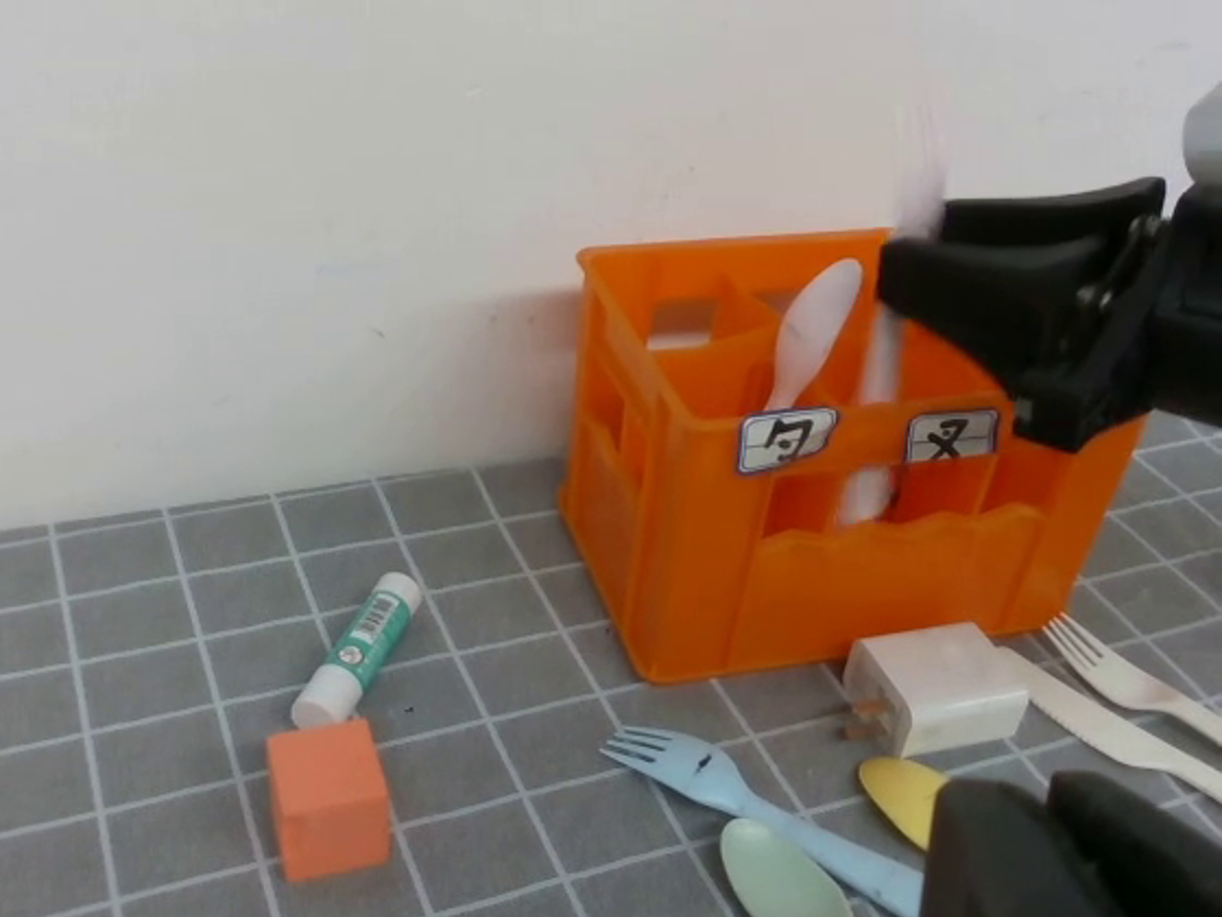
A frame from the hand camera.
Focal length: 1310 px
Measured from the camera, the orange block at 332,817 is forty-five centimetres away.
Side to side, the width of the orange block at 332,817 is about four centimetres.
